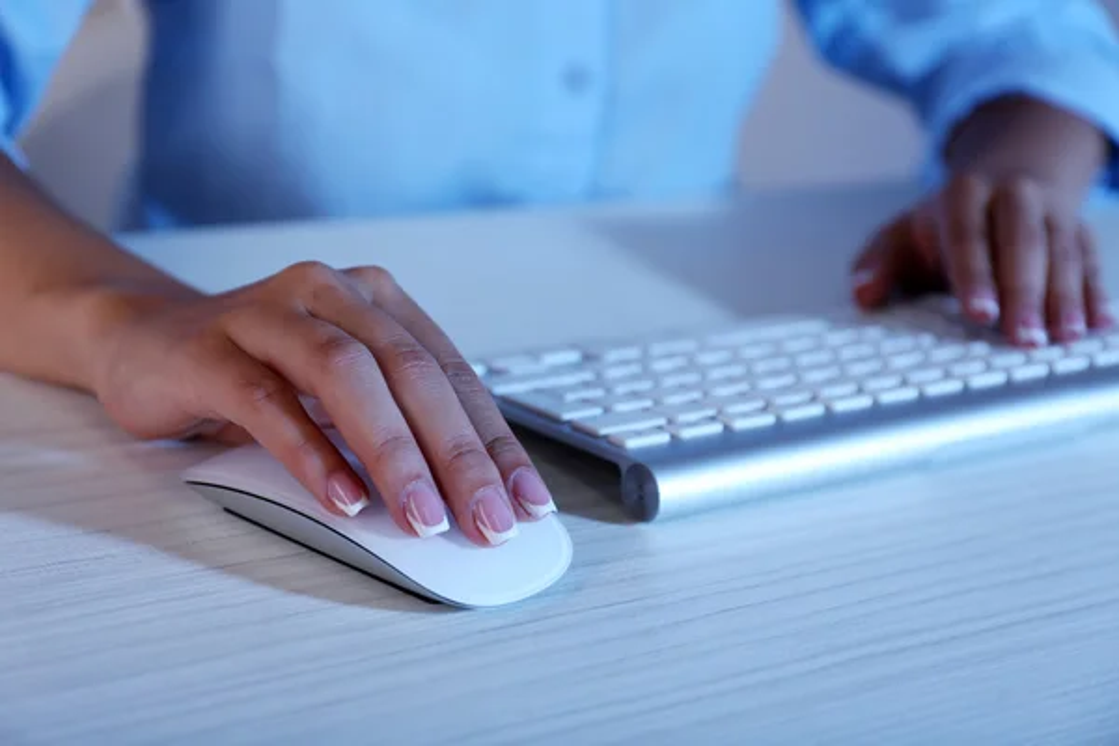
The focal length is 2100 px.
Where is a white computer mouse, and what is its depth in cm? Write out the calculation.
Position in the image: (385, 538)
Opposite edges: (183, 474), (552, 582)
Size in pixels = sqrt((552 - 183)^2 + (582 - 474)^2) = 384 px
Actual size: about 9.8 cm
Distance from the camera = focal length * actual size / size in pixels = 2100 * 9.8 / 384 = 53.6 cm
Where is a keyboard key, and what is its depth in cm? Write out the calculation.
Position in the image: (538, 381)
Opposite edges: (489, 385), (594, 373)
Size in pixels = sqrt((594 - 489)^2 + (385 - 373)^2) = 106 px
Actual size: about 3.2 cm
Distance from the camera = focal length * actual size / size in pixels = 2100 * 3.2 / 106 = 63.4 cm
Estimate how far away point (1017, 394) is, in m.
0.640
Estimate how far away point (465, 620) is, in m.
0.522
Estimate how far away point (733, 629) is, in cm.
52.1
